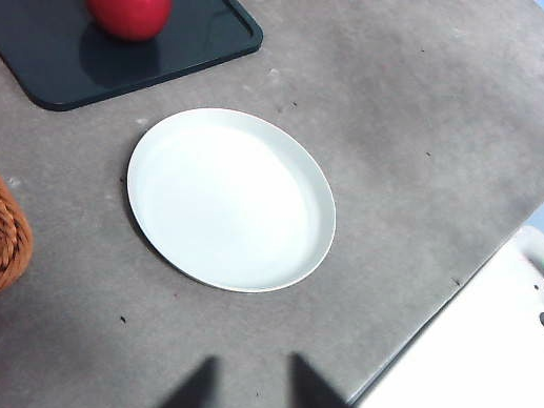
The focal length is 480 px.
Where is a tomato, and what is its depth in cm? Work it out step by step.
Position in the image: (129, 16)
Edge pixels: (96, 20), (167, 20)
Size in pixels = 167 − 96 = 71 px
Actual size ≈ 6.5 cm
Distance = focal length × actual size / size in pixels = 480 × 6.5 / 71 = 43.9 cm
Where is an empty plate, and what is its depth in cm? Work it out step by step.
Position in the image: (232, 199)
Edge pixels: (142, 137), (320, 264)
Size in pixels = √((320 − 142)² + (264 − 137)²) = 219 px
Actual size ≈ 18.8 cm
Distance = focal length × actual size / size in pixels = 480 × 18.8 / 219 = 41.2 cm
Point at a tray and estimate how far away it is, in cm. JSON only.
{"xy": [48, 54], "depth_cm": 42.8}
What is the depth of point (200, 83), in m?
0.482
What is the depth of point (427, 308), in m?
0.447
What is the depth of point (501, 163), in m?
0.591
